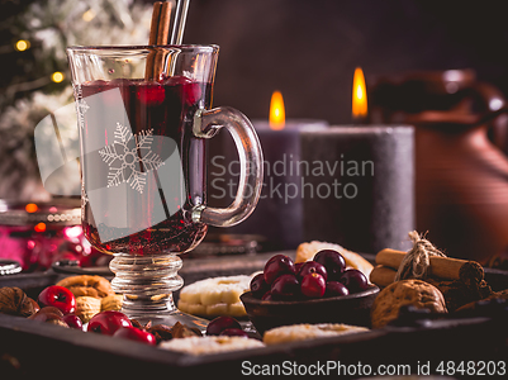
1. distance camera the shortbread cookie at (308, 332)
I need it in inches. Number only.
20.5
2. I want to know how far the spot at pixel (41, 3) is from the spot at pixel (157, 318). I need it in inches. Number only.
16.9
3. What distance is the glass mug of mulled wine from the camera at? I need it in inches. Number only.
23.9
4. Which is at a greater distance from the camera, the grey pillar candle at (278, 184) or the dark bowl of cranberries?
grey pillar candle
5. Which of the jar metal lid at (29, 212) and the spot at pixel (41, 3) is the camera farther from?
spot at pixel (41, 3)
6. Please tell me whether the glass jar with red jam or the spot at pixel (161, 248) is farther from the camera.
glass jar with red jam
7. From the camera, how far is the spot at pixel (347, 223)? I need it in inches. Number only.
29.0
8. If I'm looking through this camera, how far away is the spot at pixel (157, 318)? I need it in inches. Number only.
24.3
